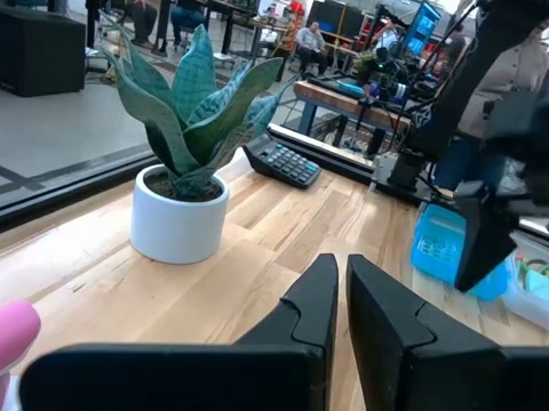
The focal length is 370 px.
is the plant pot at (175, 226) more right than the gripper fingers
Reply YES or NO. Answer: NO
Along the line the hand is pointing, how far ahead of the fingertips does the plant pot at (175, 226) lie? In centimeters, please. Answer: 24.8 cm
